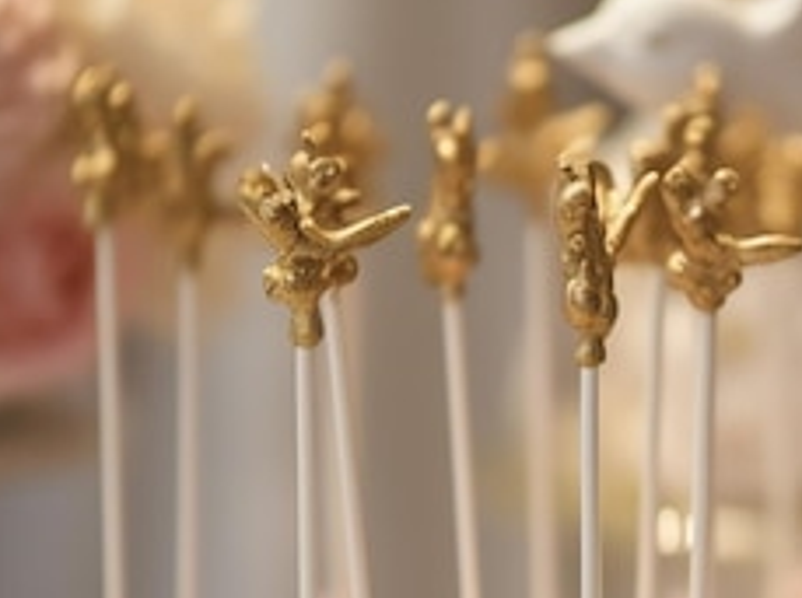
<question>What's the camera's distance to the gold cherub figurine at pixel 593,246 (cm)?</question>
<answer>The depth is 77.6 centimetres.</answer>
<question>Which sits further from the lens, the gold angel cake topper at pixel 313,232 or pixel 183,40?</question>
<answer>Pixel 183,40 is the more distant one.</answer>
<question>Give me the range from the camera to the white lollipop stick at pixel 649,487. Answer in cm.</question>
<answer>86.2 centimetres or so.</answer>
